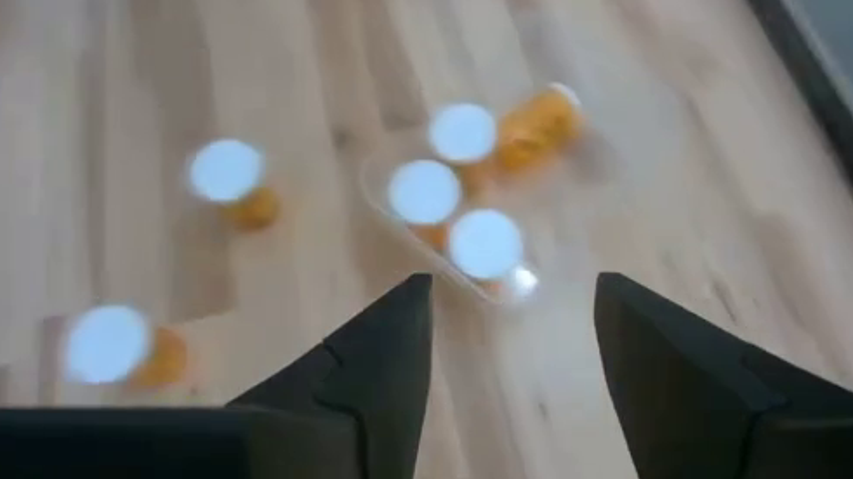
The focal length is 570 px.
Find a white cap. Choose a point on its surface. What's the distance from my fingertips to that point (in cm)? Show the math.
Where the fingertips would meet: at (517, 293), depth: about 10.9 cm
White cap: at (110, 334), depth: about 32.5 cm
Forward = object depth - fingertip depth = 32.5 - 10.9 = 21.6 cm
Right of the fingertips: about -21.5 cm
Down from the fingertips: about 6.1 cm
Distance = sqrt(forward^2 + right^2 + down^2) = sqrt(21.6^2 + (-21.5)^2 + 6.1^2) = 31.1 cm
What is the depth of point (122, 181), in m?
0.434
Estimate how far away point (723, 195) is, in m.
0.448
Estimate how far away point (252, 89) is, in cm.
47.1
